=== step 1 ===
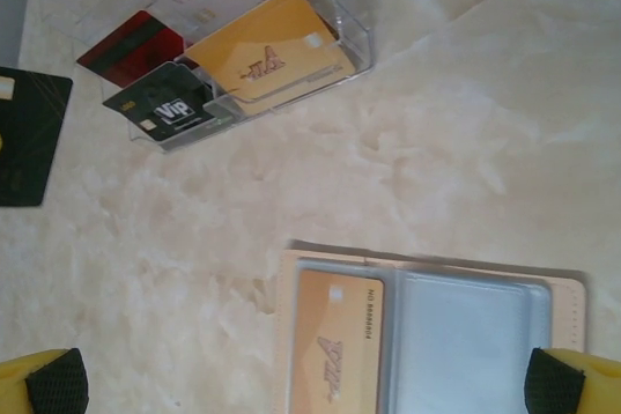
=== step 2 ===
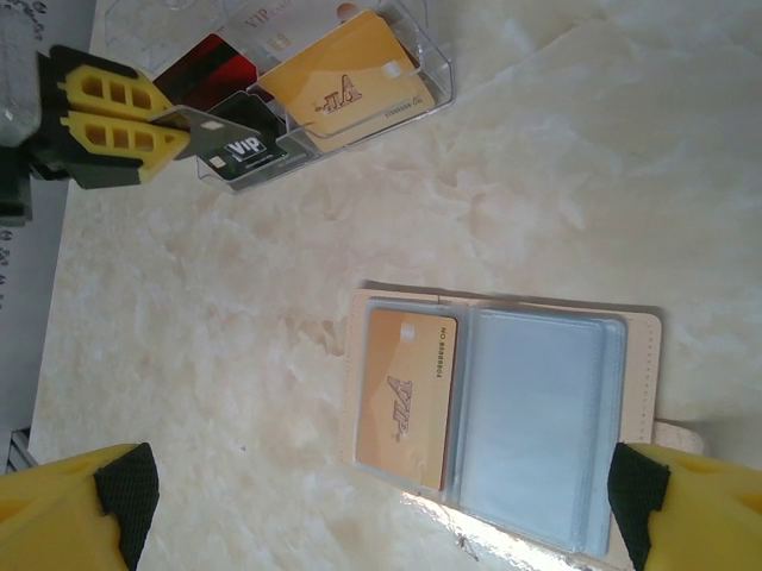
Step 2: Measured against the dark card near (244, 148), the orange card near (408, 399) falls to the right in the image.
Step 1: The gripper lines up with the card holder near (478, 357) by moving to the right.
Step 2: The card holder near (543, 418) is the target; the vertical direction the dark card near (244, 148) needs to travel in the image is down.
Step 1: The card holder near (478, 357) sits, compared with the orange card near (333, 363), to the right in the photo.
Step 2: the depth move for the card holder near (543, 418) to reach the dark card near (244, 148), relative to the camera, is farther
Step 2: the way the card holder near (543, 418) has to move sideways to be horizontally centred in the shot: left.
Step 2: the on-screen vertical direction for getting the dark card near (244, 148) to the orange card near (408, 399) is down
